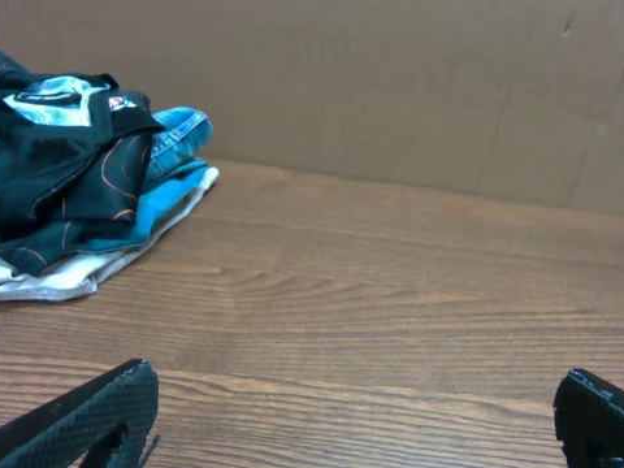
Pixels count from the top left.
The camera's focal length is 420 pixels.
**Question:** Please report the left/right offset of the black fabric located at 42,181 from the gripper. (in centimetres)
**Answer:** 23.8 centimetres left.

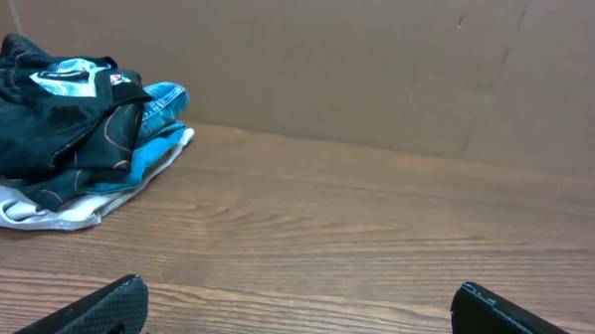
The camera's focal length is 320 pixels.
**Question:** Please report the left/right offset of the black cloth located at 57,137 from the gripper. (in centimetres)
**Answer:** 24.0 centimetres left.

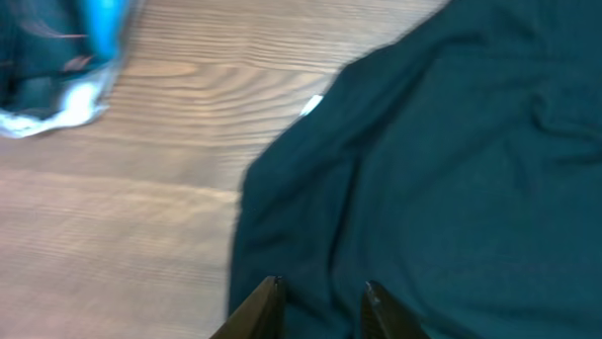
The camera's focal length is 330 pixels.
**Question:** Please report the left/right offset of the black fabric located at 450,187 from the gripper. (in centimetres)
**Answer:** 12.0 centimetres right.

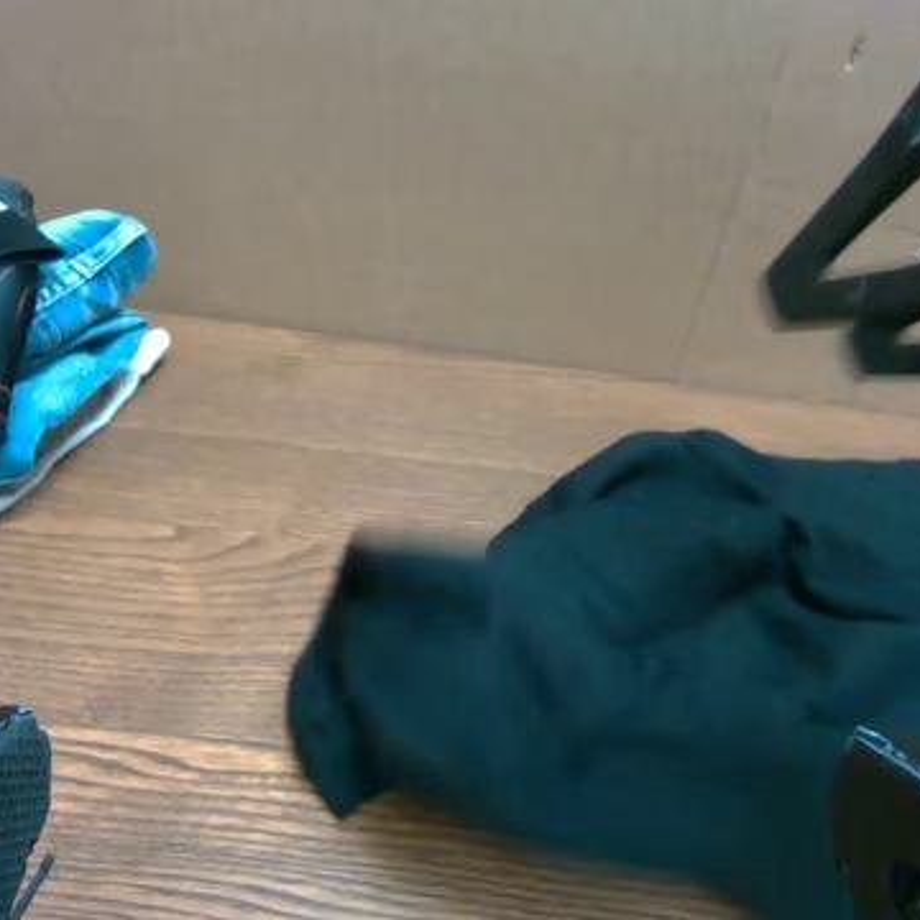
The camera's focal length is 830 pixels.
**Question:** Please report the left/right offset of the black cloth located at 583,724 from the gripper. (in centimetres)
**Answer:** 4.6 centimetres right.

